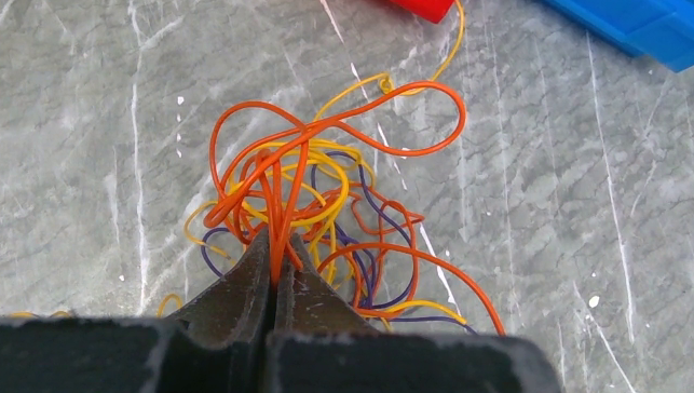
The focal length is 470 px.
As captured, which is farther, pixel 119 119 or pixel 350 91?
pixel 350 91

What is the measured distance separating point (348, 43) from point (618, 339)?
0.23 metres

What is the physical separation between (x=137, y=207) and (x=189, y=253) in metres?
0.03

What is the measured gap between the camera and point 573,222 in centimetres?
29.7

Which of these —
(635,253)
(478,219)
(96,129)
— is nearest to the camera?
(96,129)

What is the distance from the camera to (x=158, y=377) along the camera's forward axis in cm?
3.3

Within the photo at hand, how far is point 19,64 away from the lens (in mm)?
217

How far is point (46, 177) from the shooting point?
0.692 feet

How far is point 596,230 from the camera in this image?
0.30 meters

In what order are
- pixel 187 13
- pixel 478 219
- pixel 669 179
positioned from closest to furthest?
pixel 187 13
pixel 478 219
pixel 669 179

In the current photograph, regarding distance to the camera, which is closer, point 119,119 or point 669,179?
point 119,119

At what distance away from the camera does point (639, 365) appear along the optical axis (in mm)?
289

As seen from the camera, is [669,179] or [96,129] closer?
[96,129]

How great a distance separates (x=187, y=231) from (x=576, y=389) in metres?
0.23

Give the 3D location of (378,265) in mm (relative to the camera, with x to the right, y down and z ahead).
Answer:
(16, 36, 252)

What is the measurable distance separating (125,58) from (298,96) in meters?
0.09

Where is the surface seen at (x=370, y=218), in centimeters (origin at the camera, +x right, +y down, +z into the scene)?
(1.2, 1.2, 25.7)

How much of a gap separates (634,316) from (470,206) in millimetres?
121

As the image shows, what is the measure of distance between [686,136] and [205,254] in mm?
331

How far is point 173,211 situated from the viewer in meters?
0.23

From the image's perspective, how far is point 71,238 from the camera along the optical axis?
209 mm

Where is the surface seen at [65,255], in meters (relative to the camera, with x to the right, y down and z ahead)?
(-0.133, 0.028, 0.207)

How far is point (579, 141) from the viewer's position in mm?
311
